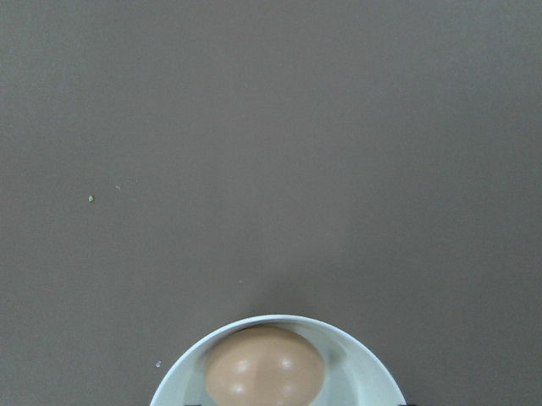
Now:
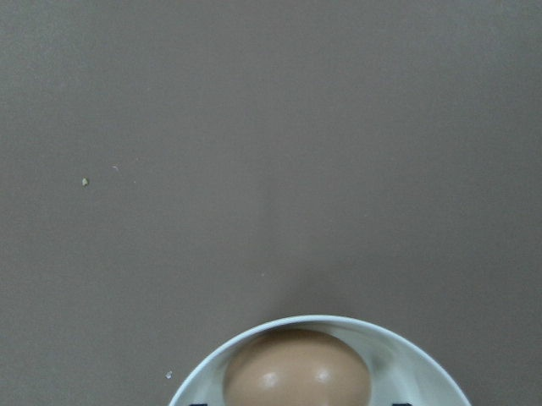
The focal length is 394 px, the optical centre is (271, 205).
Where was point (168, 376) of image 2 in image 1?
[158, 366]
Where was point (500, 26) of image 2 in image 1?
[445, 75]
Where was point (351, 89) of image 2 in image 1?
[319, 125]
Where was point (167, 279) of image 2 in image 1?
[158, 283]
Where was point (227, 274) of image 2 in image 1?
[210, 280]
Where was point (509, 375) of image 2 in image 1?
[443, 369]
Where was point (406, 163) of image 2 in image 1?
[363, 189]
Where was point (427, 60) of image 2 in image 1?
[383, 102]
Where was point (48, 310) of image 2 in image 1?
[55, 308]
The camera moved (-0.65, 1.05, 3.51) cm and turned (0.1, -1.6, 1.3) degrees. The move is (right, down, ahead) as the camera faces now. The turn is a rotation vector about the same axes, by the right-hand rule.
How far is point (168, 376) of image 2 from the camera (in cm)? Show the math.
Same point in image 1: (158, 366)
Lens distortion: small
Corrected for the turn = (158, 366) rotated by (-0.1, 1.6, -1.3) degrees = (173, 368)
Disparity in y = 368 − 376 = -8 px, too small to triangulate
Estimated depth ≈ 18.6 cm
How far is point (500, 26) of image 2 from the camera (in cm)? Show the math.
Same point in image 1: (445, 75)
Lens distortion: small
Corrected for the turn = (445, 75) rotated by (-0.1, 1.6, -1.3) degrees = (455, 70)
Disparity in x = 455 − 500 = -45 px
Pixels from centre = 455 − 271 = 184 px
Depth = (focal length × move right − pixels from centre × move ahead) ÷ disparity = (394 × (-0.65) − 184 × 3.51) ÷ (-45) = (-256.1 − 645.84) ÷ (-45) = -901.94 ÷ (-45) = 20.0 cm
